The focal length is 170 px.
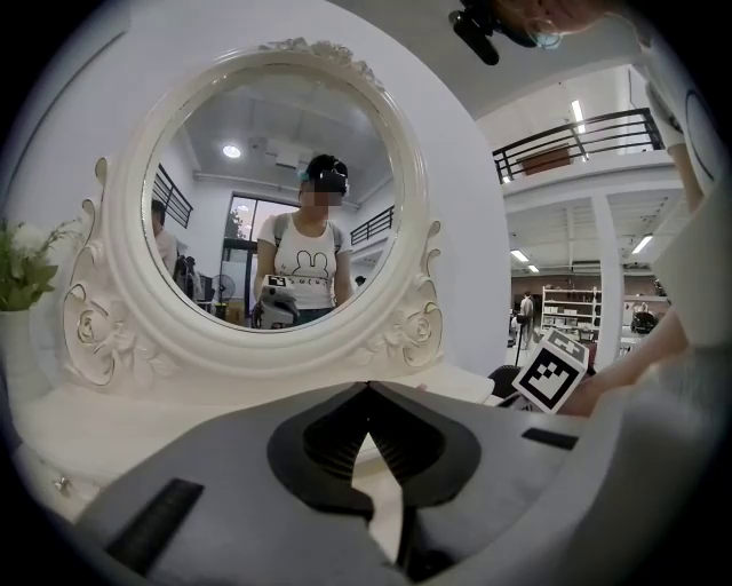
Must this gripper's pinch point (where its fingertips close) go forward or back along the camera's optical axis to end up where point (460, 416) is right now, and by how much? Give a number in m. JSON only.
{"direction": "back", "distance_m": 0.050}

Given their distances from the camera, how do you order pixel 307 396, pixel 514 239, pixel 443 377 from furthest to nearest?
pixel 514 239 > pixel 443 377 > pixel 307 396

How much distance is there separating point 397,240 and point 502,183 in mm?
3656

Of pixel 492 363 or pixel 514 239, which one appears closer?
pixel 492 363

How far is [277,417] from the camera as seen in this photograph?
6.2cm

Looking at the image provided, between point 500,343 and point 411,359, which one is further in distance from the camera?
point 500,343

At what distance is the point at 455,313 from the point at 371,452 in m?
0.415

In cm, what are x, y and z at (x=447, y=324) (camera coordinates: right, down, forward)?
(21.9, 8.5, 43.6)

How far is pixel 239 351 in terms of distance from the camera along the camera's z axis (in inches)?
6.52

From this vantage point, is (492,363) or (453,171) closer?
(453,171)

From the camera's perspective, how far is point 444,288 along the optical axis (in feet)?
1.376

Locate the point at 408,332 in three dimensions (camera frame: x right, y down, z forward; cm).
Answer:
(7.6, 7.1, 30.2)

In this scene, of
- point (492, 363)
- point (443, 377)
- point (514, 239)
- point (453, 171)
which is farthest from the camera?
point (514, 239)

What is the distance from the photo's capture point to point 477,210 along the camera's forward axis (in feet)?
1.777

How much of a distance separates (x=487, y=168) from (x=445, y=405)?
3.631ft

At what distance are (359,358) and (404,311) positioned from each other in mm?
115

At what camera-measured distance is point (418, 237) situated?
31.4 centimetres

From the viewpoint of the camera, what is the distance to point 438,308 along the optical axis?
35.0 cm

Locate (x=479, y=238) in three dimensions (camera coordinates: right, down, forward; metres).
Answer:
(0.407, -0.196, 0.541)

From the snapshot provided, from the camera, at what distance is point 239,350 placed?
0.166 metres

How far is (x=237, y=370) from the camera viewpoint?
0.535 feet

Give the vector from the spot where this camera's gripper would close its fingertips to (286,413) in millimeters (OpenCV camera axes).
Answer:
(-44, 2, -45)

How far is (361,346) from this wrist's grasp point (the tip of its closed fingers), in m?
0.160

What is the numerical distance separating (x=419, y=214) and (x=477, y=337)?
476 millimetres

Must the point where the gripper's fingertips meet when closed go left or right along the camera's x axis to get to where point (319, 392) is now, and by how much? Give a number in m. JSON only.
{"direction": "left", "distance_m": 0.035}

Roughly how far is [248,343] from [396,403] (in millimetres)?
180

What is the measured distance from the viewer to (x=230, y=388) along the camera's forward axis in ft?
0.541
